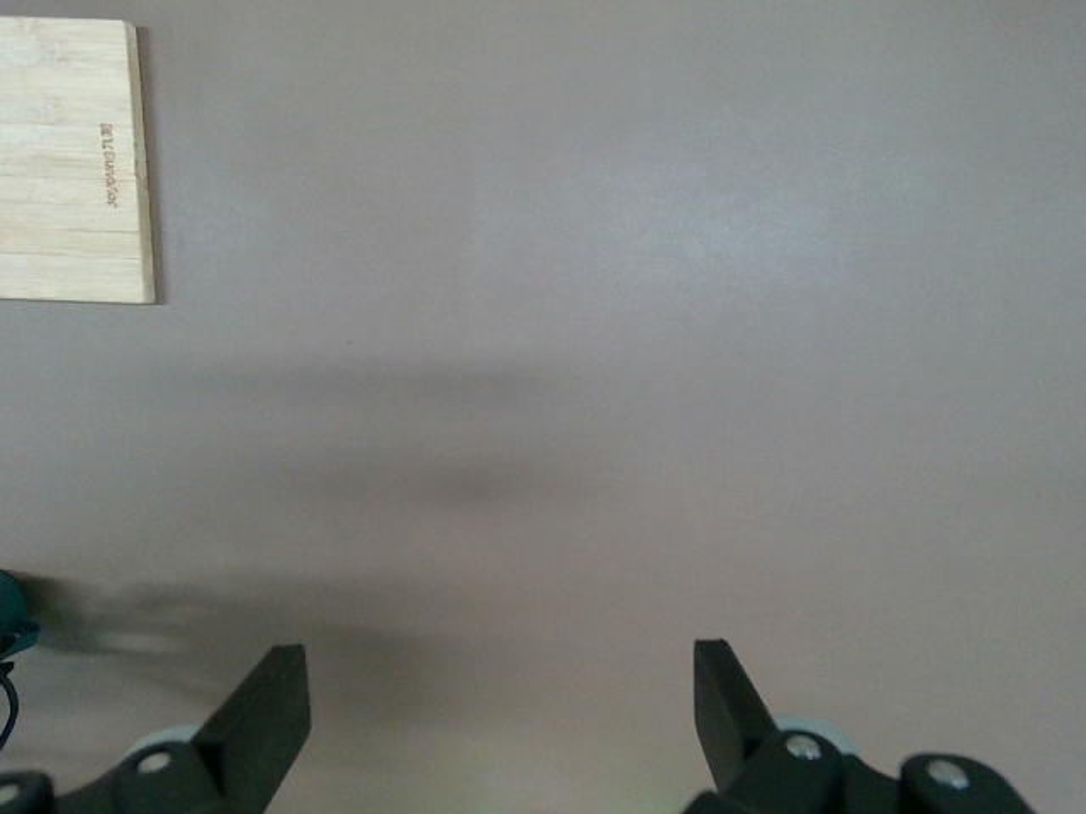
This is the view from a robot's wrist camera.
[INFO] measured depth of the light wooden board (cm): 59.1
